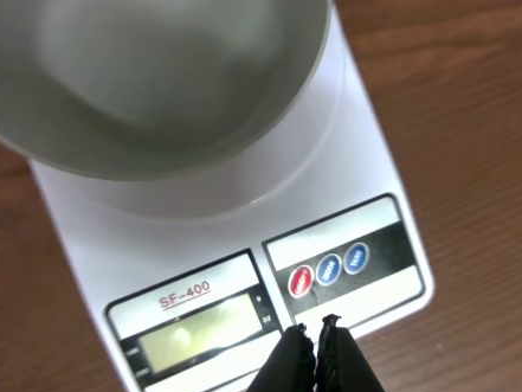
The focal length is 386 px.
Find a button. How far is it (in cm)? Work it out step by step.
Location: (328, 266)
Edge pixels: (321, 284), (336, 254)
Size in pixels = √((336 - 321)² + (284 - 254)²) = 34 px
Physical size ≈ 1.6 cm
Depth = focal length · physical size / size in pixels = 386 · 1.6 / 34 = 18.2 cm
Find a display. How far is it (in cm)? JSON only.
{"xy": [199, 332], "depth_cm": 17.3}
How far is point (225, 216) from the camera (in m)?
0.165
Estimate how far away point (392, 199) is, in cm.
18.7
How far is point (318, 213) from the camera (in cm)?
18.1
